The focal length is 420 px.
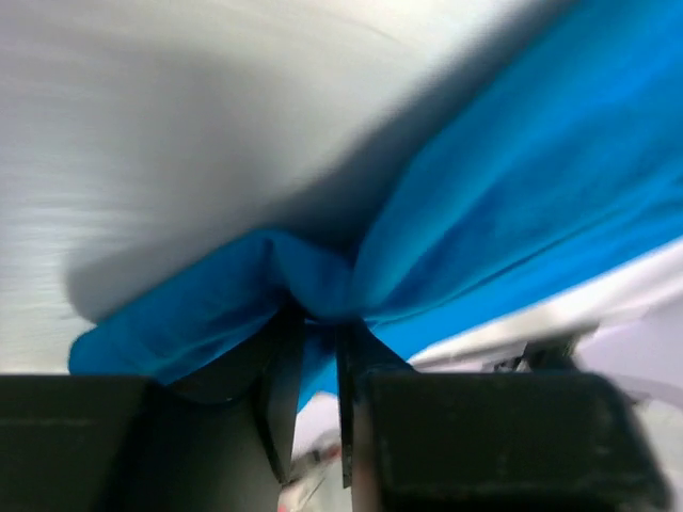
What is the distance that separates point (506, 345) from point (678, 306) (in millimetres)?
420

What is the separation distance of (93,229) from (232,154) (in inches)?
1.26

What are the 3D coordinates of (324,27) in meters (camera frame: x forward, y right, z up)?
(0.062, -0.001, 0.035)

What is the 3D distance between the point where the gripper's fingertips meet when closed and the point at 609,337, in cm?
74.6

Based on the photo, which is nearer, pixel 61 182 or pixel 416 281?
pixel 61 182

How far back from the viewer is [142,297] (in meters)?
0.117

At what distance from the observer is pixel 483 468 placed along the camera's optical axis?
0.032 m

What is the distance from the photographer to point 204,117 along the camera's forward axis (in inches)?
2.69

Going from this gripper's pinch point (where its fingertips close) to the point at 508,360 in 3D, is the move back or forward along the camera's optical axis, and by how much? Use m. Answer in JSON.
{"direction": "forward", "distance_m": 0.350}

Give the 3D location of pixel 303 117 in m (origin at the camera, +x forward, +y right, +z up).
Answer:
(0.076, -0.005, 0.026)

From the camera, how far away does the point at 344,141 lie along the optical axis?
8.5 cm

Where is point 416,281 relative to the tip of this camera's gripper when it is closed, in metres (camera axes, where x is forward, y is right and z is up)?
(0.003, 0.036, 0.009)

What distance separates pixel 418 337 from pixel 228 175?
0.166 m

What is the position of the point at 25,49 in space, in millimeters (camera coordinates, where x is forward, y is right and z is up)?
(51, -38, 26)

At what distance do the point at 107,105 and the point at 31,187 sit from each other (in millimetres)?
22

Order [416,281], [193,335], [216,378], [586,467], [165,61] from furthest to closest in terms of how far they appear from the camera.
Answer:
[416,281] > [193,335] > [216,378] > [165,61] > [586,467]

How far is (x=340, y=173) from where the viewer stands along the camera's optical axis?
9.5 cm

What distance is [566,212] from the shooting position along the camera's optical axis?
155mm

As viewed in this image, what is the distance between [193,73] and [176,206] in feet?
0.102

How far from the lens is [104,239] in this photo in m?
0.086

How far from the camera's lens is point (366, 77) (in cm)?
7.3

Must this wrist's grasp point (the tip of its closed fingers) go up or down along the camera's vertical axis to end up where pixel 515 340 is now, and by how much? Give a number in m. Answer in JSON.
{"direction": "down", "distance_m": 0.070}

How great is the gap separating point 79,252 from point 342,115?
2.39 inches

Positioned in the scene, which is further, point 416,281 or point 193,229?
point 416,281

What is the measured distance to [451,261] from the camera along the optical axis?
0.152m

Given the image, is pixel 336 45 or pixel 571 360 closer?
pixel 336 45

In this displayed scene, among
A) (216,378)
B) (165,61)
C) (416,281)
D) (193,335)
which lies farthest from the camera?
(416,281)
